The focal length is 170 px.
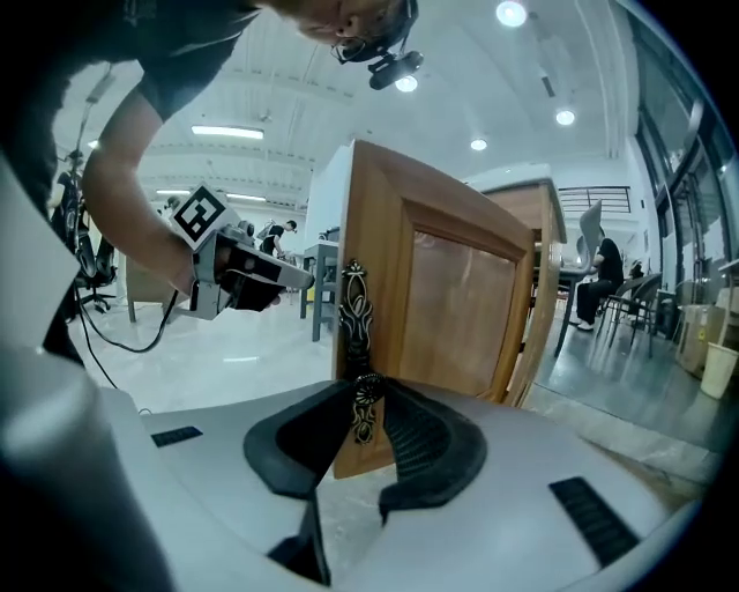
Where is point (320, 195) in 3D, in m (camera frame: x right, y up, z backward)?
(-0.973, 1.954, -3.197)

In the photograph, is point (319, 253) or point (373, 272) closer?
point (373, 272)

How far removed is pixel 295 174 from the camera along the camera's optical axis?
3.696m

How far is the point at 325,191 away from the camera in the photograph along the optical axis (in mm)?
3282

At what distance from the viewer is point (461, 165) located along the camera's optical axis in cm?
550.5

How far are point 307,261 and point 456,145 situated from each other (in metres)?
6.733

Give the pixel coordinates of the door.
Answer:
[462, 306]

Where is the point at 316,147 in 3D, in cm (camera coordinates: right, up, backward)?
(-98.9, 278.3, -270.2)

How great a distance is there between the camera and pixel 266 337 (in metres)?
1.348

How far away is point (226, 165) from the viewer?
2914 millimetres

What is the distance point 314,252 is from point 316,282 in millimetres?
271

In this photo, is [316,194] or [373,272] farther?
[316,194]

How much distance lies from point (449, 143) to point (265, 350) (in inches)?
297.71

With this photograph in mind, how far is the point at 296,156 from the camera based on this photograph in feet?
9.721

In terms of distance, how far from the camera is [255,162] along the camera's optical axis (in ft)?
9.911

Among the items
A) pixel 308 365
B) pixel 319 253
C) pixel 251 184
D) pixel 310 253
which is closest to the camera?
pixel 308 365

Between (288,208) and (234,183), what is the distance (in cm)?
186.0

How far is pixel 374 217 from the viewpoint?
0.108 m
